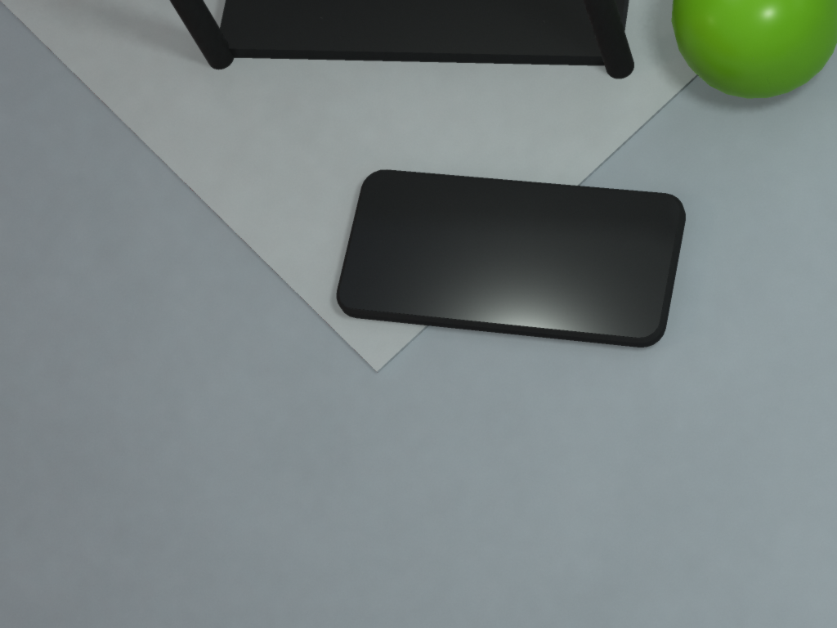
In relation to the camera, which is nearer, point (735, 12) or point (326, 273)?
point (735, 12)

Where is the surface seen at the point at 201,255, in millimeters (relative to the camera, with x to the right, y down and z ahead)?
(-105, -28, 1184)

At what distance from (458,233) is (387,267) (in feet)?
0.121

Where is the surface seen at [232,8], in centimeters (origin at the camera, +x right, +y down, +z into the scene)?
(-9.3, -15.2, 122.4)

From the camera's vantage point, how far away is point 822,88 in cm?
114.3

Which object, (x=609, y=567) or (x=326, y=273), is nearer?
(x=609, y=567)

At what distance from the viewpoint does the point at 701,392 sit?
1.096m

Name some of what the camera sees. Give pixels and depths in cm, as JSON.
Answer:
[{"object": "phone", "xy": [512, 257], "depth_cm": 113.3}]

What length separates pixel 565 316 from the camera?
1.115 metres

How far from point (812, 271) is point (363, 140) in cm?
22.8

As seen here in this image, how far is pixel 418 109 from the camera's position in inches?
46.71

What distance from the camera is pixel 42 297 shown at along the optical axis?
1.195m

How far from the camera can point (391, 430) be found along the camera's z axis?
112.3 cm

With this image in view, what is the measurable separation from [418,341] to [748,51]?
0.201 meters

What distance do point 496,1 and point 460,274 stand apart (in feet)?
0.476

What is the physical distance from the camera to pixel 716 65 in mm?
1103

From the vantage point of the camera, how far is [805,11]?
1090mm
